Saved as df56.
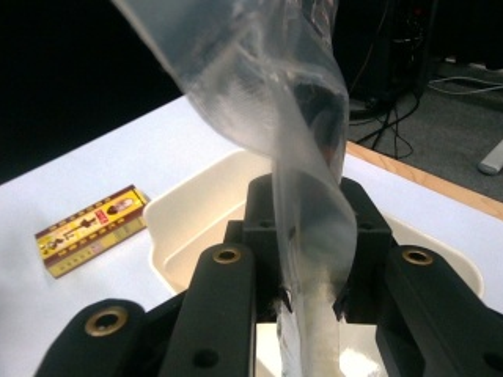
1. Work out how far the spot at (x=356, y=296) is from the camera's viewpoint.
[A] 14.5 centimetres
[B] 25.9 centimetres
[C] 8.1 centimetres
C
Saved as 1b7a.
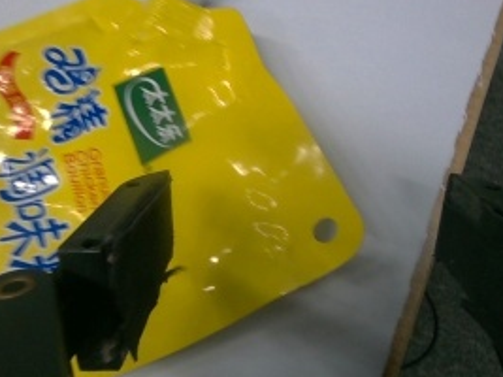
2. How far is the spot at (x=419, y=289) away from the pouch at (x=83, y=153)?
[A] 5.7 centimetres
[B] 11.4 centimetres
B
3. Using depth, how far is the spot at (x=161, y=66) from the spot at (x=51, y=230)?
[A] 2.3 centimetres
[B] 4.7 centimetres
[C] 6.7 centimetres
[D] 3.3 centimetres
C
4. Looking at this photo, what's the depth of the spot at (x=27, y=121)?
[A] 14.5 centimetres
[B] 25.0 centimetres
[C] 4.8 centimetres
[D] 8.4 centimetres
A
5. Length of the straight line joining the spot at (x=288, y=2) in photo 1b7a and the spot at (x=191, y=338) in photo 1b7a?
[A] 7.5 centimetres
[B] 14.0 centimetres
B
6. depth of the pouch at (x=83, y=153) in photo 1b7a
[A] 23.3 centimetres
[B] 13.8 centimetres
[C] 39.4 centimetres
B
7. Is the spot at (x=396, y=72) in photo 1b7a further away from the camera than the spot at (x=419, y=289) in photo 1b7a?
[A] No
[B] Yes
B
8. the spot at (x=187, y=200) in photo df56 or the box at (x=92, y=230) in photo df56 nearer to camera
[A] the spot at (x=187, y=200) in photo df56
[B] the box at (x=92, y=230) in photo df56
A
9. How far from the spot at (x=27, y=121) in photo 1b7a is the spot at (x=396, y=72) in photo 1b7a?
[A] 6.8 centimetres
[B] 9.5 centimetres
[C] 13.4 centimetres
C
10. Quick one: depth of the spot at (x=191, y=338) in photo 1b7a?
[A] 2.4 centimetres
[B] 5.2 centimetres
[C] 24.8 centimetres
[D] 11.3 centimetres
D
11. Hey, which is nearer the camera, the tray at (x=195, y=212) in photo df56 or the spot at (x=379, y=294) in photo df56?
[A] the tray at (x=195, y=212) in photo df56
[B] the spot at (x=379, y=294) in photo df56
B
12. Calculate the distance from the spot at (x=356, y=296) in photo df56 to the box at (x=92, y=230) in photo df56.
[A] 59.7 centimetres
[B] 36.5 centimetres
B
